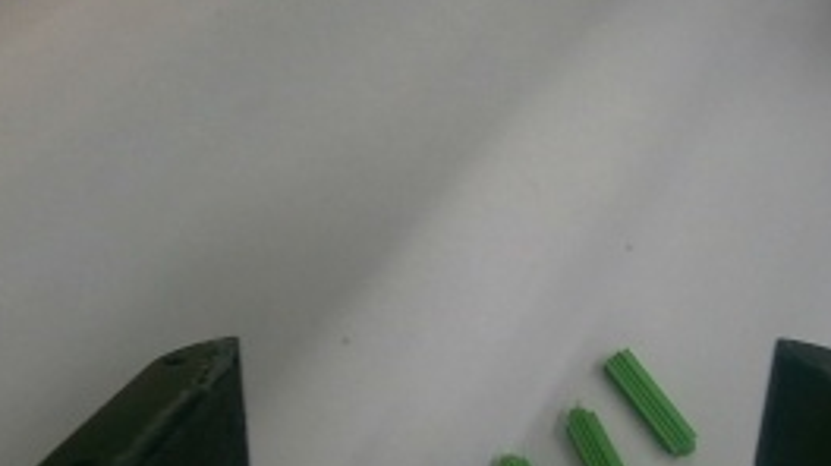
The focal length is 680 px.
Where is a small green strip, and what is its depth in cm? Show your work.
Pixel: (646, 395)
Endpoints: (617, 357), (688, 453)
Apparent size = sqrt((688 - 617)^2 + (453 - 357)^2) = 119 px
True size ≈ 2.5 cm
Distance from the camera = focal length * true size / apparent size = 680 * 2.5 / 119 = 14.3 cm
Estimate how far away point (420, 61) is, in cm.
19.0
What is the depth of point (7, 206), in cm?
15.0
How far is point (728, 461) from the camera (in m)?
0.146
